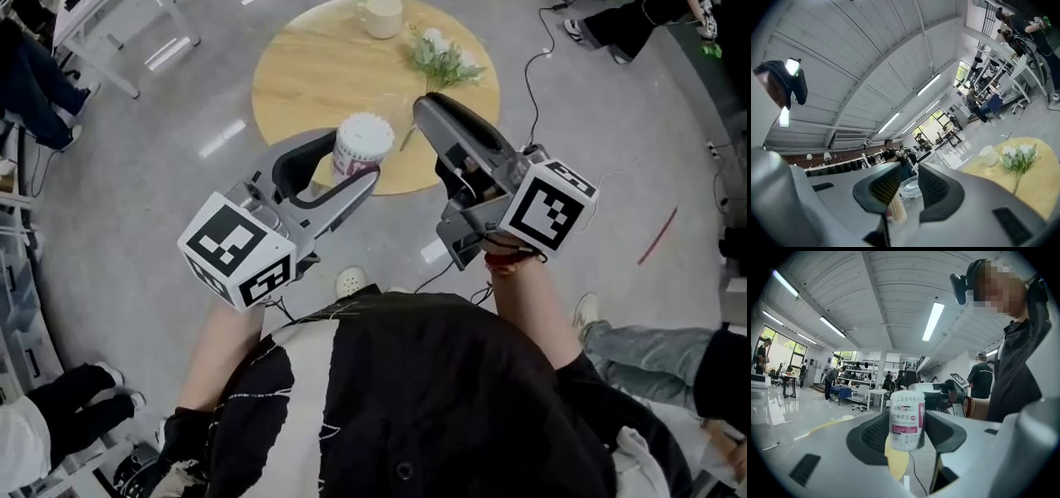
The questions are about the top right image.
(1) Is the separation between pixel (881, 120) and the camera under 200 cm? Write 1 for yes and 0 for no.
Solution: 0
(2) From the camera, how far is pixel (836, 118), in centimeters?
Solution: The depth is 169.3 cm.
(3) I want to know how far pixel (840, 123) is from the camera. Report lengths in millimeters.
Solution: The camera is 2046 mm from pixel (840, 123).
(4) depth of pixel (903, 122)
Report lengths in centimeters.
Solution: 472.8 cm or so.
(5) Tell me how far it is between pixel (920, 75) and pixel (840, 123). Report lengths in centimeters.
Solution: About 302.6 cm apart.
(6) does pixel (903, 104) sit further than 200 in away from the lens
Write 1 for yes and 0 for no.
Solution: 0
